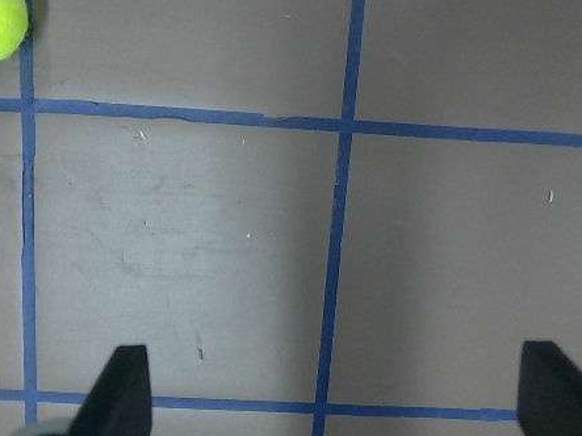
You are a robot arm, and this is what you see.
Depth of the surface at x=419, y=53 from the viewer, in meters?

around 0.453 meters

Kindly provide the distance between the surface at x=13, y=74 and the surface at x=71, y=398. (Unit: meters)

around 0.260 meters

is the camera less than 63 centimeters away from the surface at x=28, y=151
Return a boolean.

true

